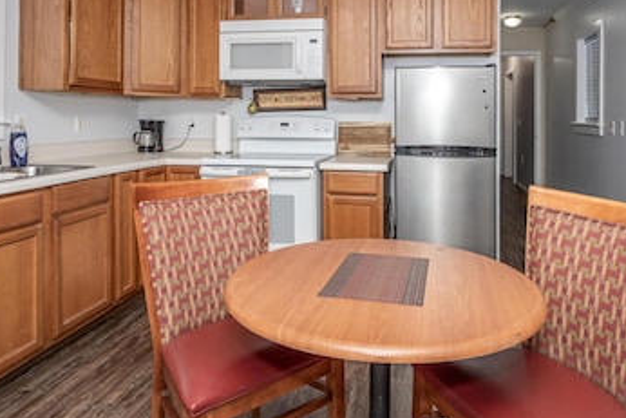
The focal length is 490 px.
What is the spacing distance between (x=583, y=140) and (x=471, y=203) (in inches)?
88.6

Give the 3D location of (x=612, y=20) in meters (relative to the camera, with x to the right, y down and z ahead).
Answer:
(2.41, -1.53, 3.92)

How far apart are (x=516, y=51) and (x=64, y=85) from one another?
5512 millimetres

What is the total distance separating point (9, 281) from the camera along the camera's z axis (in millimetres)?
2099

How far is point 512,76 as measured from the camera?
7751 mm

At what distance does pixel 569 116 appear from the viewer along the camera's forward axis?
5.16 m

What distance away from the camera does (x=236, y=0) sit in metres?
3.35

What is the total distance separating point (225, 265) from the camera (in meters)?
1.71

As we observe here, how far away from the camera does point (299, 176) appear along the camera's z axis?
3017 millimetres

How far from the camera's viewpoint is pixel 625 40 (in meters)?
3.69

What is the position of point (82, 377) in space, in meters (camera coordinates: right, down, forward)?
(-1.04, 0.74, 2.30)

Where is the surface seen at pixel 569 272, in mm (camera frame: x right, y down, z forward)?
(707, 165, 1435)

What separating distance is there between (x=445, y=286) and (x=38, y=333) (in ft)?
6.27

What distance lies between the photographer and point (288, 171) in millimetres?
3018

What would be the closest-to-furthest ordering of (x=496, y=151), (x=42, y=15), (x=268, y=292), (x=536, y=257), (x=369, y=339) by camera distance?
(x=369, y=339), (x=268, y=292), (x=536, y=257), (x=42, y=15), (x=496, y=151)

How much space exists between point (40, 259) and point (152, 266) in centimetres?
107

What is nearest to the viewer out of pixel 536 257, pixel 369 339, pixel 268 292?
pixel 369 339

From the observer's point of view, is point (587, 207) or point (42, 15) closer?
point (587, 207)

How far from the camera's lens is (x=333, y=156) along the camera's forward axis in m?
3.58

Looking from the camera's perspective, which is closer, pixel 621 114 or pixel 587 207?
pixel 587 207

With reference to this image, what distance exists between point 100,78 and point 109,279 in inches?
47.9

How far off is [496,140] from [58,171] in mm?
2603

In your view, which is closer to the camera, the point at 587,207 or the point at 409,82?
the point at 587,207
